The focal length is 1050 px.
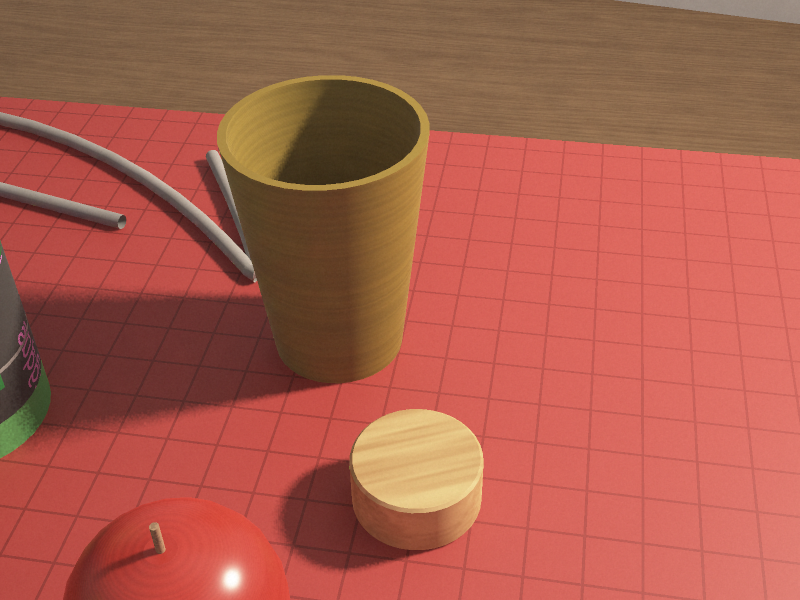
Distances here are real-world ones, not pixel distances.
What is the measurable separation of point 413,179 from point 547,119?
5.906 ft

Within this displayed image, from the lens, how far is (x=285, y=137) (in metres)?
0.38

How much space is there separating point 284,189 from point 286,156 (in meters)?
0.06

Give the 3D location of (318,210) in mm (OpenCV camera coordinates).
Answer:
(-26, -28, 330)

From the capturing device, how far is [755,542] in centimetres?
33.9

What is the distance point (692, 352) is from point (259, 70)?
1967 mm

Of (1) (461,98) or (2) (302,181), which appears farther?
(1) (461,98)

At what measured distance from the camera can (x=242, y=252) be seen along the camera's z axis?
0.45 meters

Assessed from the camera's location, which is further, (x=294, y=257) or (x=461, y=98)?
(x=461, y=98)

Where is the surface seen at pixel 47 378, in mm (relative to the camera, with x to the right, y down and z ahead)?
(-134, 30, 397)

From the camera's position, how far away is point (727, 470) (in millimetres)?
362

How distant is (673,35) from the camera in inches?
92.33

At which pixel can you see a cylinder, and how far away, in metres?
[416, 479], 0.334 metres

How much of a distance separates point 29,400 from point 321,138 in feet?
0.46

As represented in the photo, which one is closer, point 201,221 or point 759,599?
point 759,599

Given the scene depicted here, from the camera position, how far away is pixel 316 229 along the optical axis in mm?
336

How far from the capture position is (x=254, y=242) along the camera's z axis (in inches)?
14.03

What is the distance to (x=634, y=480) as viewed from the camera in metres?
0.36
